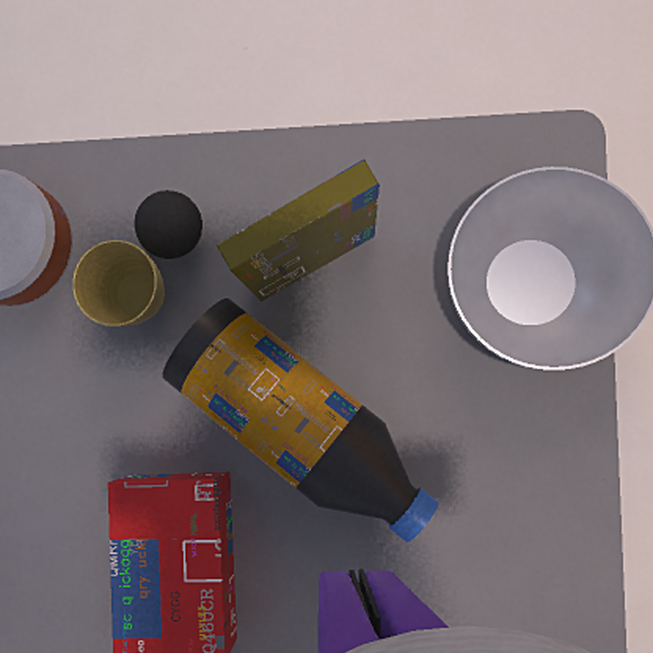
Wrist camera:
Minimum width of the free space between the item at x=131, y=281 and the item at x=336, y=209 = 4.8cm
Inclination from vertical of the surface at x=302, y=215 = 89 deg
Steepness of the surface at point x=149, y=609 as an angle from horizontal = 0 deg
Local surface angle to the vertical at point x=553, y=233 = 50 deg
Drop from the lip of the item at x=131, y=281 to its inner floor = 4.9cm
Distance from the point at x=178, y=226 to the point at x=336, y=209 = 12.3cm
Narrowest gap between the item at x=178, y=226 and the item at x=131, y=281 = 0.4cm
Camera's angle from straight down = 6 deg
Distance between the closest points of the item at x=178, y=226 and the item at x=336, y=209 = 3.9cm
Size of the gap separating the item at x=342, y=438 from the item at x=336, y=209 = 1.1cm
